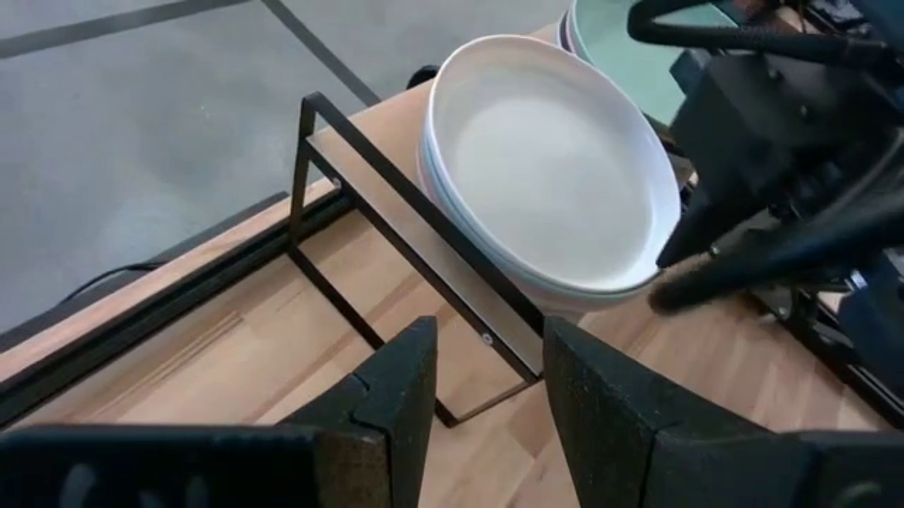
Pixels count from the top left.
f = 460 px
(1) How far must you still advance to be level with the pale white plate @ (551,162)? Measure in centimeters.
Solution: 21.3 cm
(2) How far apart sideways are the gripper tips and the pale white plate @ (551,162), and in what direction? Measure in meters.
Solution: 0.054 m to the right
